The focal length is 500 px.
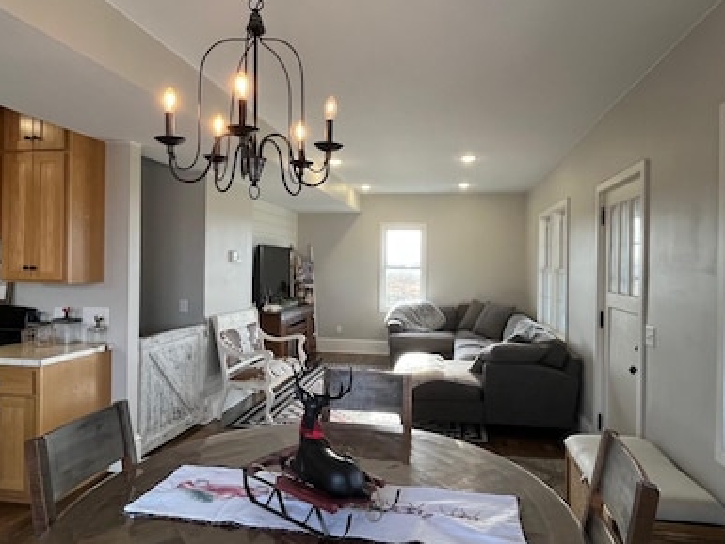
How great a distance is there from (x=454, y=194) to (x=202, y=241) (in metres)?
4.51

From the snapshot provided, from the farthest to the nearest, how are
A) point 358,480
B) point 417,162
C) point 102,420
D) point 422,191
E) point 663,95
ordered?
point 422,191, point 417,162, point 663,95, point 102,420, point 358,480

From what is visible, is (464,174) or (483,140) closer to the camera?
(483,140)

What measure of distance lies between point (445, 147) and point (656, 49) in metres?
2.26

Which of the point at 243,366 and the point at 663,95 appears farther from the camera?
the point at 243,366

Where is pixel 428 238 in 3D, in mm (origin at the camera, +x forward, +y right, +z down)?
(7894, 1061, -550)

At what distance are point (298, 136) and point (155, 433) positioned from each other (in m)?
3.01

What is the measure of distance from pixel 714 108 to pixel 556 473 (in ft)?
8.54

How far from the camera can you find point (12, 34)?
72.0 inches

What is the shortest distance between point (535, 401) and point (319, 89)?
3063mm

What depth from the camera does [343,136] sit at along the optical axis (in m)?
4.23

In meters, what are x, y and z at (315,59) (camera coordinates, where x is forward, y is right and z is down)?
(2.64, -0.25, -1.14)

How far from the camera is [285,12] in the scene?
2155 millimetres

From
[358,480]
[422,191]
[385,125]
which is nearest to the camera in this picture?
[358,480]

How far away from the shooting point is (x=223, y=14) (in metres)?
2.19

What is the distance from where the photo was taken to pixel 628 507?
1209 mm

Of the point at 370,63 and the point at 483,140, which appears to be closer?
the point at 370,63

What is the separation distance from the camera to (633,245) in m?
3.24

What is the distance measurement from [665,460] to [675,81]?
1.86 m

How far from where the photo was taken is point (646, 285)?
9.07 ft

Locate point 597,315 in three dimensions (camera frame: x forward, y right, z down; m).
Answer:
(3.83, 1.83, 0.33)

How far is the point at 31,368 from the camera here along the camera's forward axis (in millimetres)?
2951

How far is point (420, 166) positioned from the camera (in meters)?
5.55
